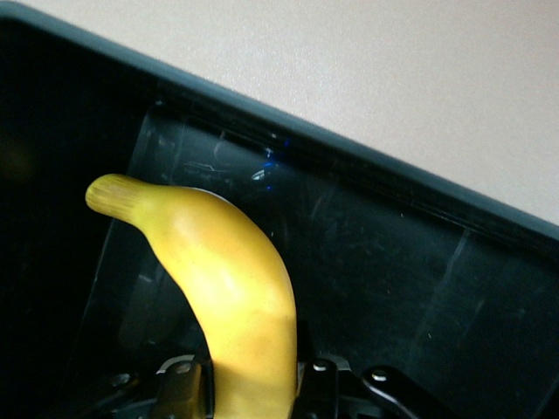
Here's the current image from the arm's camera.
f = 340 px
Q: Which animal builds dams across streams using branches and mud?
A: The beaver
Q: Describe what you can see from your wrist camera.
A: A yellow banana, possibly a toy one, is between the black fingers of my gripper. Behind it is a dark, scuffed plastic bin or tray. A plain pale surface is visible beyond the bin's rim.
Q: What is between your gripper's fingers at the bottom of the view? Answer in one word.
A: Banana
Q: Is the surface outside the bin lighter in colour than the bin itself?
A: Yes, the surface outside is much lighter than the dark bin.
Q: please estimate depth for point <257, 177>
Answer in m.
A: 0.191 m
